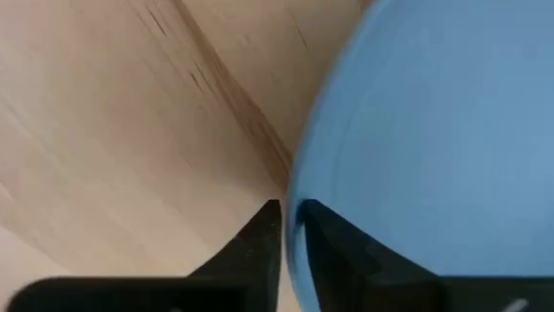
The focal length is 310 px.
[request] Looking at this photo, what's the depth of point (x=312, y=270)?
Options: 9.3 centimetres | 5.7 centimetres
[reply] 9.3 centimetres
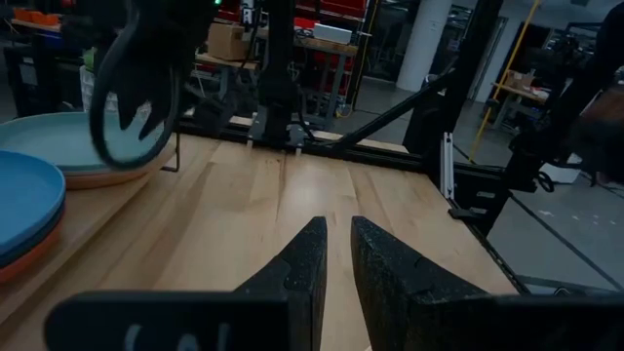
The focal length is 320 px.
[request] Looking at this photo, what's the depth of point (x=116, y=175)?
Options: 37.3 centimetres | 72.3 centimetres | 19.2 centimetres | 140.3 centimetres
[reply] 37.3 centimetres
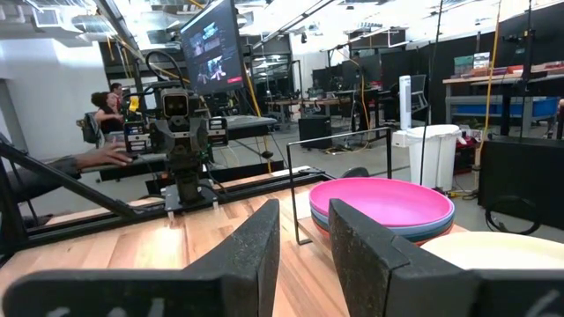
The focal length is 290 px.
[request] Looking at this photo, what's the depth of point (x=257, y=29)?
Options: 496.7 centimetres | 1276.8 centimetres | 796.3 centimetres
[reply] 496.7 centimetres
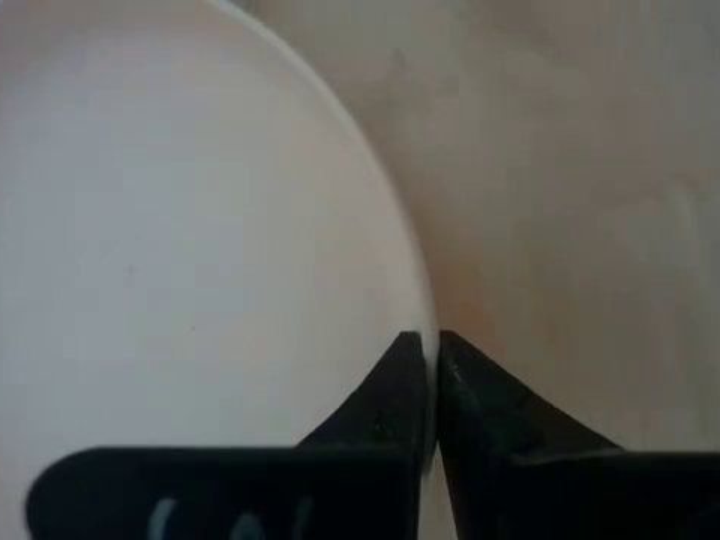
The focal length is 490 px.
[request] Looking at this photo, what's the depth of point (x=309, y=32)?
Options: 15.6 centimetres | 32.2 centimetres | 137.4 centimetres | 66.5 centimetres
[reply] 15.6 centimetres
